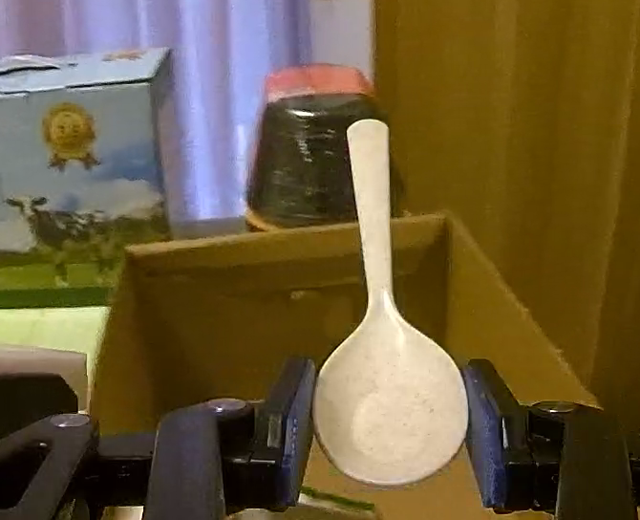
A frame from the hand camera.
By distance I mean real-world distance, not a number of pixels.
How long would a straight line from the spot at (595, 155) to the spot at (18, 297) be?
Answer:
63.4 centimeters
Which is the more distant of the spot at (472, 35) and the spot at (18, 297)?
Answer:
The spot at (472, 35) sits farther back.
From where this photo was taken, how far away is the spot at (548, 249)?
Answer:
The depth is 82.5 centimeters.
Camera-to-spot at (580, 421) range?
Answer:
Its depth is about 9.2 centimeters.
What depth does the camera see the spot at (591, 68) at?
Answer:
About 72.7 centimeters from the camera.
